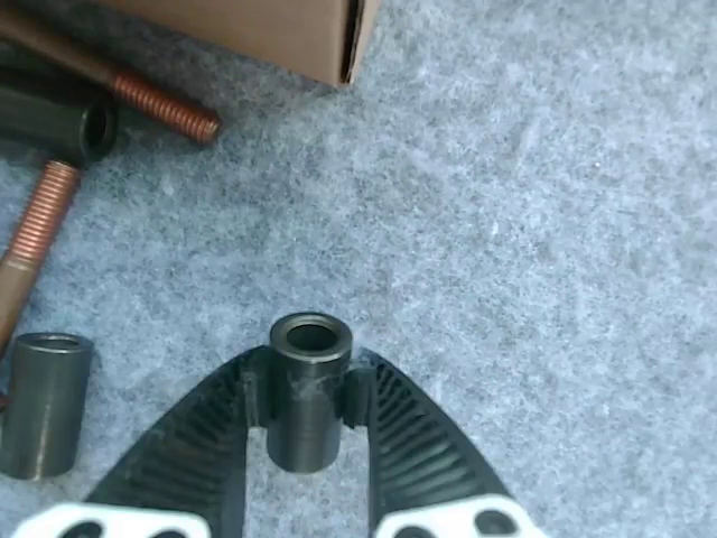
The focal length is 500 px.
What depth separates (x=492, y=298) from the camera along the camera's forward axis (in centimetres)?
13.0

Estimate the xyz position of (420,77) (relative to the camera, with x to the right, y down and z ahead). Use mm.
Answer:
(13, -48, 126)

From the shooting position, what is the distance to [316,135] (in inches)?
4.97

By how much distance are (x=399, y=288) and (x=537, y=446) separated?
5.6 centimetres

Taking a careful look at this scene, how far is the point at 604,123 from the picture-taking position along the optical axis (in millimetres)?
128

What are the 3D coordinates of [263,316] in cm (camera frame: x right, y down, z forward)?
(-2.6, 1.2, 12.8)

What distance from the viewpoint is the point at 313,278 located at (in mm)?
128

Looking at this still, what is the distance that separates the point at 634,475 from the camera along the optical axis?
13.6 cm

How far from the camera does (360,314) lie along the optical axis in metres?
0.13

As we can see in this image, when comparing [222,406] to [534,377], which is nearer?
[222,406]

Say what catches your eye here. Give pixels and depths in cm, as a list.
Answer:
- sleeve (305, 433): 10.9 cm

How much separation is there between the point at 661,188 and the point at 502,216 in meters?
0.04

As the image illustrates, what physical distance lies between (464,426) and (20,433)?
4.15 inches

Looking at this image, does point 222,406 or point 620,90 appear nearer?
point 222,406

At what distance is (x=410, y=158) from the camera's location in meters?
0.13

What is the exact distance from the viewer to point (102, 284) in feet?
0.42

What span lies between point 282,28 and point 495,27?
0.186ft
